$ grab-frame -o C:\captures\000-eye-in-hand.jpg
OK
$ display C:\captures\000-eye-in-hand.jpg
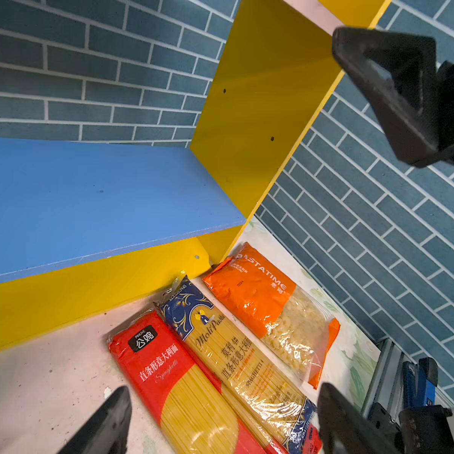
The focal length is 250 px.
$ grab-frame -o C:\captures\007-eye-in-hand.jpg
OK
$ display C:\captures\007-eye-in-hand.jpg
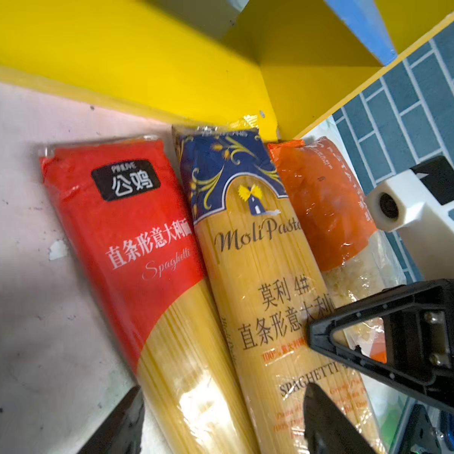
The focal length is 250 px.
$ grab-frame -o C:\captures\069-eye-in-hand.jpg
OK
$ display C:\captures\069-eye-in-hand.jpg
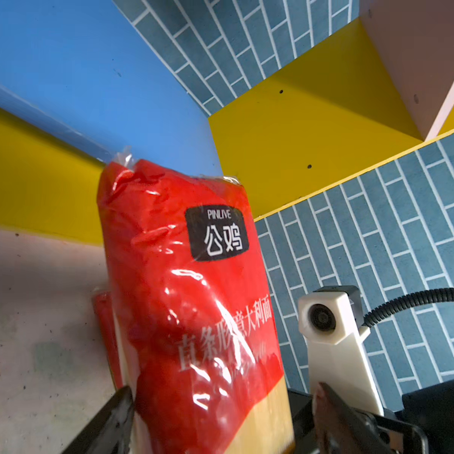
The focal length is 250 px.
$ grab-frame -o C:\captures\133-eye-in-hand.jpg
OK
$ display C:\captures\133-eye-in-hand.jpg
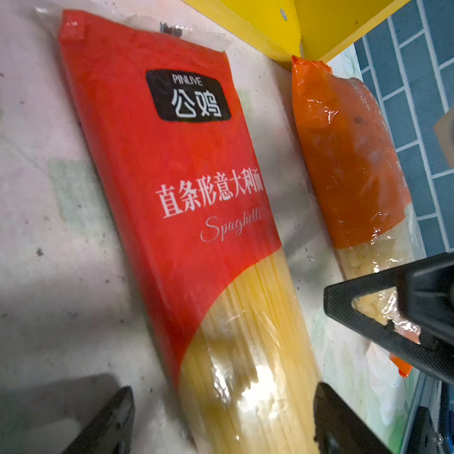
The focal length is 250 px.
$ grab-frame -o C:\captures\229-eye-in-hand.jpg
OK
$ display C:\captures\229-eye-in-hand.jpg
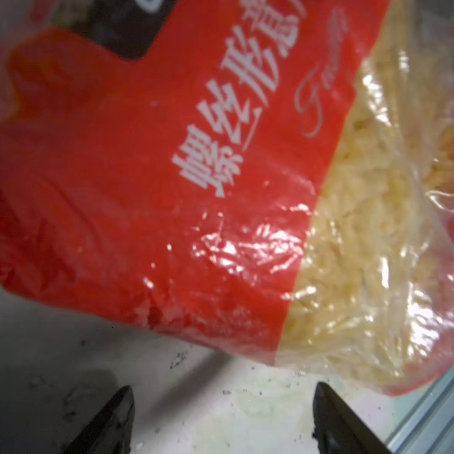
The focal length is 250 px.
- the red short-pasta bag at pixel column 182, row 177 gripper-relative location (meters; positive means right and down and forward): [-0.01, -0.07, 0.00]
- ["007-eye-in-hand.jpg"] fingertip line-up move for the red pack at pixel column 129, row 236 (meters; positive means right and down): [-0.05, -0.03]
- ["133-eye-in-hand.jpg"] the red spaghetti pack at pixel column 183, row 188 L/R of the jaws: left
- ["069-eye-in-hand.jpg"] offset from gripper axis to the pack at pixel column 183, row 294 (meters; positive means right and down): [-0.01, -0.03]
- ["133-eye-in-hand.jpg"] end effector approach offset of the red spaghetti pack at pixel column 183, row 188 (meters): 0.04
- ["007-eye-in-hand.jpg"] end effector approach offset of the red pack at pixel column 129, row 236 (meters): 0.07
